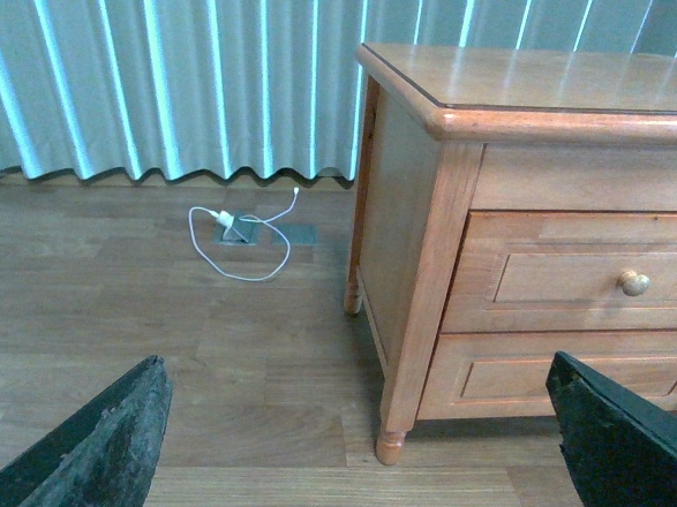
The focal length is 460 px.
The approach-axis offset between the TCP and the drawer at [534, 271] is 32.6 cm.
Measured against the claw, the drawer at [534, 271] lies right.
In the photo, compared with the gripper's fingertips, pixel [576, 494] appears lower.
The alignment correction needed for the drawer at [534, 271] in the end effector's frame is 21.9 cm right and 15.0 cm down.
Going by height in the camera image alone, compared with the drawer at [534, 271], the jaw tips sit lower.
